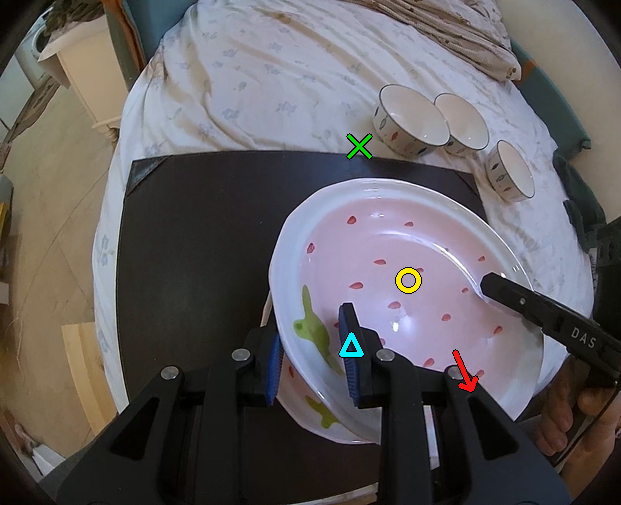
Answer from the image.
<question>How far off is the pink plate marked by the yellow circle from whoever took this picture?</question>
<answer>5.8 inches</answer>
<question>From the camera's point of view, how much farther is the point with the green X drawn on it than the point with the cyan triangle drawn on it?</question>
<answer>7.3 inches</answer>
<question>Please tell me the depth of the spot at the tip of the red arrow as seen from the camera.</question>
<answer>2.1 inches</answer>
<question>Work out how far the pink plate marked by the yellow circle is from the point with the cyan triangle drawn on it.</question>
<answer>3.3 inches</answer>
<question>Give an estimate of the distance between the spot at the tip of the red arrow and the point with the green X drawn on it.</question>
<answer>10.7 inches</answer>
